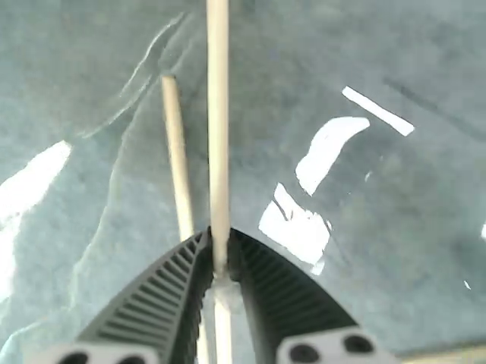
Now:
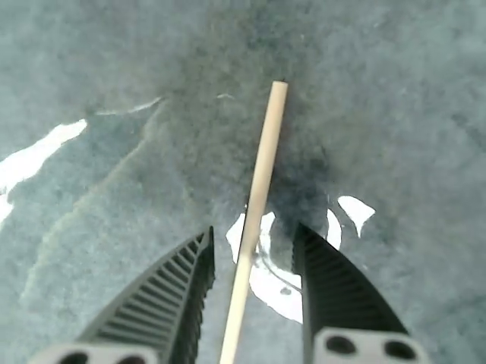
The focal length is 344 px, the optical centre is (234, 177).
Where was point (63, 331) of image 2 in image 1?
[63, 286]
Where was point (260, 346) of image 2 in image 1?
hidden
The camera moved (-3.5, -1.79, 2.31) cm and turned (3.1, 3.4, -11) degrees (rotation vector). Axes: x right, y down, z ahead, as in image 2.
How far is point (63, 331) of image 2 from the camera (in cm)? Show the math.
Same point in image 1: (63, 286)
Lens distortion: small
Corrected for the turn = (63, 286) rotated by (-3.1, -3.4, 11) degrees = (13, 272)
Shift in y = 272 - 331 = -59 px
Pixels from centre = 272 - 177 = 95 px
Depth = (focal length * move down - pixels from centre * move ahead) / shift = (344 * (-1.79) - 95 * 2.31) / (-59) = (-615.76 - 219.45) / (-59) = -835.21 / (-59) = 14.2 cm
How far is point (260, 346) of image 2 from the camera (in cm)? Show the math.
Same point in image 1: hidden, so can't triangulate
Depth ≈ 14.0 cm
